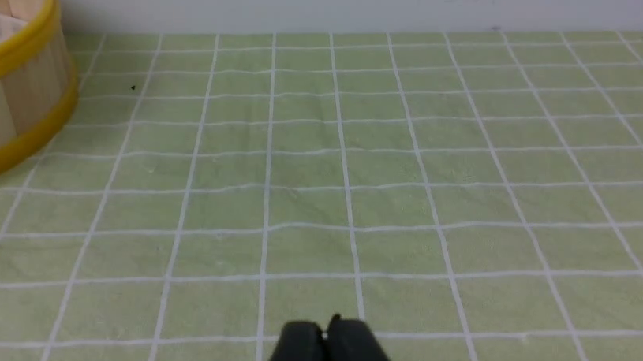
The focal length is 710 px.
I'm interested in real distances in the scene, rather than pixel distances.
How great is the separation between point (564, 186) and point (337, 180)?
132 millimetres

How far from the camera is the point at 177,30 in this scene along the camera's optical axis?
23.60 inches

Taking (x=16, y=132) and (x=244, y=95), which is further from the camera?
(x=244, y=95)

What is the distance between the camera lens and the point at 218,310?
33.7 cm

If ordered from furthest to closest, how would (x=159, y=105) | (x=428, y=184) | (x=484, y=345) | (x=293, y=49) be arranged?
(x=293, y=49) → (x=159, y=105) → (x=428, y=184) → (x=484, y=345)

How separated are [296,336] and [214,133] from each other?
376mm

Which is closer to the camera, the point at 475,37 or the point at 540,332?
the point at 540,332

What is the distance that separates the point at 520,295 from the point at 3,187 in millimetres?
298

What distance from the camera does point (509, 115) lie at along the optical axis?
48.7 cm

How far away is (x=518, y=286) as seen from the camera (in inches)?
13.86

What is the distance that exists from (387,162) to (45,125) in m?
0.221

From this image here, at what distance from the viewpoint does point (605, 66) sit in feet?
1.783

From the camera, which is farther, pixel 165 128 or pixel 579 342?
pixel 165 128

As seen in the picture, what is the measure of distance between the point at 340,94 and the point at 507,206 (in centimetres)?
16.1

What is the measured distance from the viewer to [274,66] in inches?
21.87

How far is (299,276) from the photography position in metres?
0.357

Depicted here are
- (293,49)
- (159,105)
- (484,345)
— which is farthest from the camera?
(293,49)

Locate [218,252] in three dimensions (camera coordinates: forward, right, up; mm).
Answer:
(372, -54, -38)

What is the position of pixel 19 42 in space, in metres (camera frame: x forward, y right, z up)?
(0.425, -0.180, 0.083)

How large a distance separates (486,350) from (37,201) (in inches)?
10.33

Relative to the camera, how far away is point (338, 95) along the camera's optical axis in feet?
1.687

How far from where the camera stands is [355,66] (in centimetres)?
55.3

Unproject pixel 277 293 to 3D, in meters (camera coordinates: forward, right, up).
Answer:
(0.347, -0.022, -0.055)
